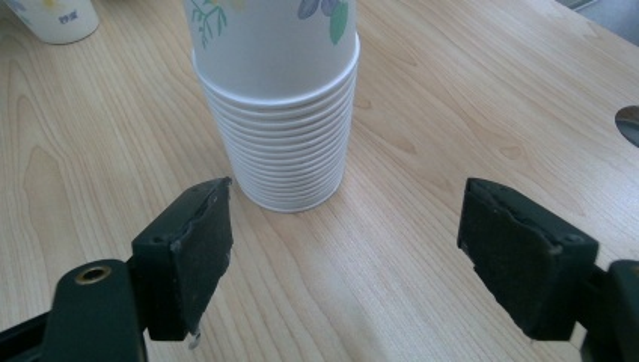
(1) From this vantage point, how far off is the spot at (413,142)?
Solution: 9.3 inches
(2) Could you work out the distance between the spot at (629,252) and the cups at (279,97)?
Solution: 8.8 inches
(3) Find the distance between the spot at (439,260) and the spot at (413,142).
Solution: 3.4 inches
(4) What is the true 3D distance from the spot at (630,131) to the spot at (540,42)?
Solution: 4.3 inches
